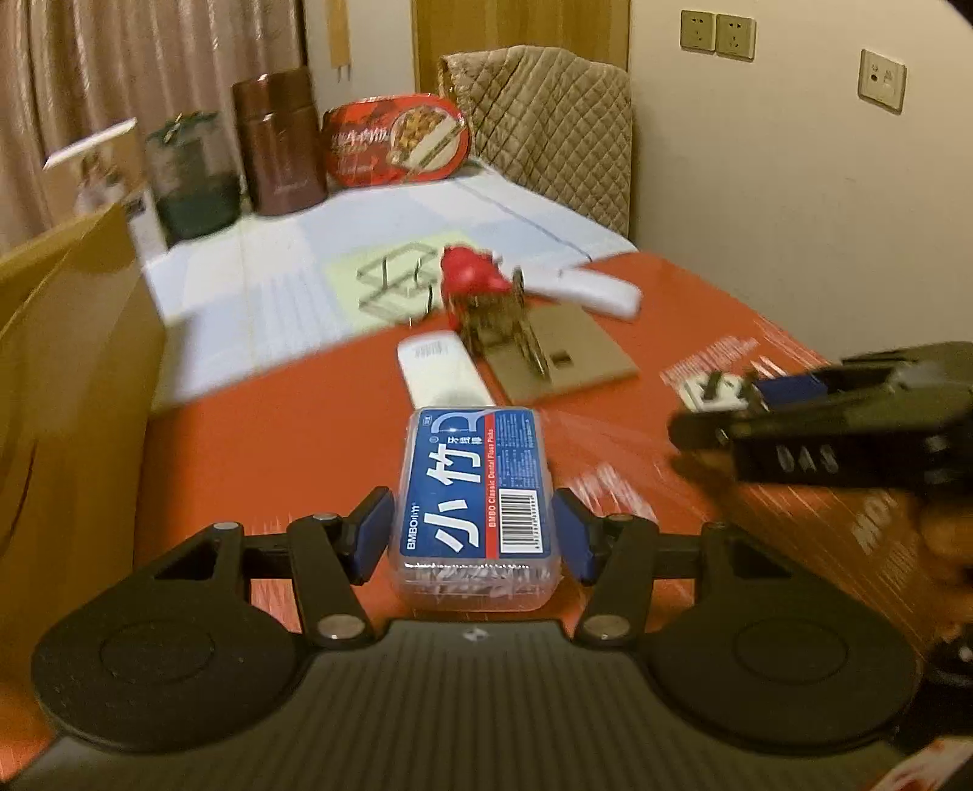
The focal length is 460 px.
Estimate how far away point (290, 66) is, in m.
1.066
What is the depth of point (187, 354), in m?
0.309
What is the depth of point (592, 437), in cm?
24.1
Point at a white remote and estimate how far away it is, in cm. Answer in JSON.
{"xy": [441, 375], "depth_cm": 26.2}
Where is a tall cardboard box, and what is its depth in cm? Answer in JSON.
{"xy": [99, 330], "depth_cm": 19.8}
